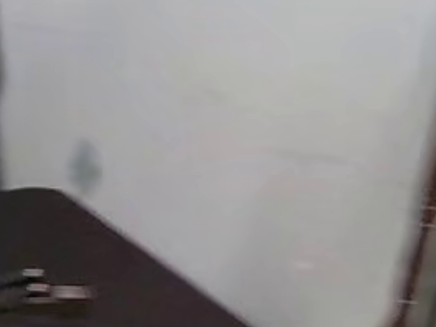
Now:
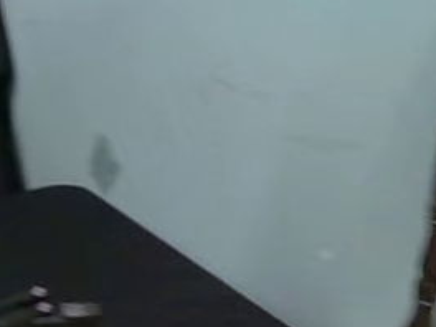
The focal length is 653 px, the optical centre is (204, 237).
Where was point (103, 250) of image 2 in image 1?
[81, 251]
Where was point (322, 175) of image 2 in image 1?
[306, 186]
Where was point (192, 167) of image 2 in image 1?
[176, 174]
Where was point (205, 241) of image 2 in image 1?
[184, 248]
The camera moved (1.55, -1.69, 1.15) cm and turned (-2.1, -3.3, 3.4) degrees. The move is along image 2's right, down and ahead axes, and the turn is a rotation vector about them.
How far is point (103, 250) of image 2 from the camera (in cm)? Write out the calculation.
In image 1: (81, 251)
Lens distortion: small
Without the rotation = (81, 251) rotated by (2.1, 3.3, -3.4) degrees = (120, 233)
Shift in x = 120 - 103 = 17 px
Pixels from centre = 120 - 204 = -84 px
Depth = (focal length · move right - pixels from centre · move ahead) / shift = (653 · 1.55 - (-84) · 1.15) / 17 = (1012.15 - (-96.6)) / 17 = 1108.75 / 17 = 65.2 cm
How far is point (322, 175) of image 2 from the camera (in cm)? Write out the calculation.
In image 1: (306, 186)
Lens distortion: small
Without the rotation = (306, 186) rotated by (2.1, 3.3, -3.4) degrees = (341, 154)
Shift in y = 154 - 175 = -21 px
Pixels from centre = 154 - 237 = -83 px
Depth = (focal length · move down - pixels from centre · move ahead) / shift = (653 · (-1.69) - (-83) · 1.15) / (-21) = (-1103.57 - (-95.45)) / (-21) = -1008.12 / (-21) = 48.0 cm
